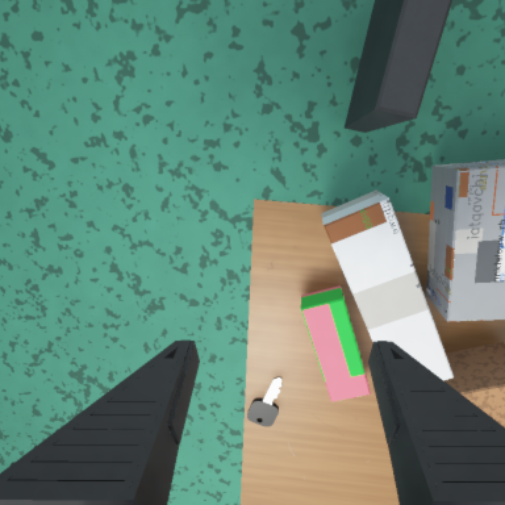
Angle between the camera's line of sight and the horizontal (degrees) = 70
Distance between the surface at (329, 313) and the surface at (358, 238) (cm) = 4.7
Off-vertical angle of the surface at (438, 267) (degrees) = 0
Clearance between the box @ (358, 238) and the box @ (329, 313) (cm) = 0.6
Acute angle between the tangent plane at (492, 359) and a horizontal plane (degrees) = 90
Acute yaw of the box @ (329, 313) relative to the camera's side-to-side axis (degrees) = 71
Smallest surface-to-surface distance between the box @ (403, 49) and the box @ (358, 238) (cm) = 2.9
